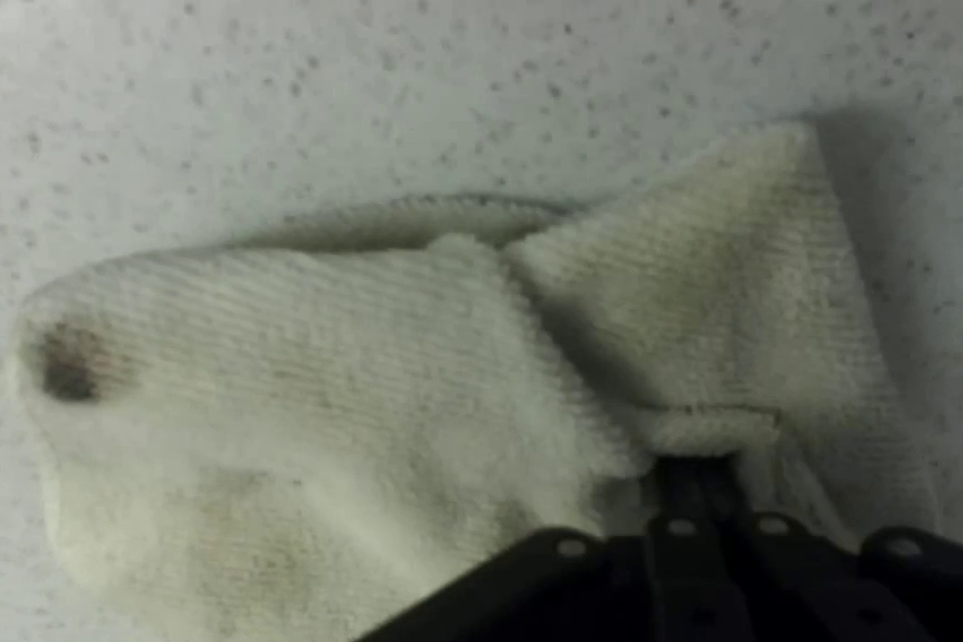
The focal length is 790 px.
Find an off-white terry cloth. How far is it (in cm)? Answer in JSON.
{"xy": [326, 412], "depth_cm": 15.6}
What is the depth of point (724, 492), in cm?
14.4
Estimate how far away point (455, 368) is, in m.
0.151
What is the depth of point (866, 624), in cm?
9.6
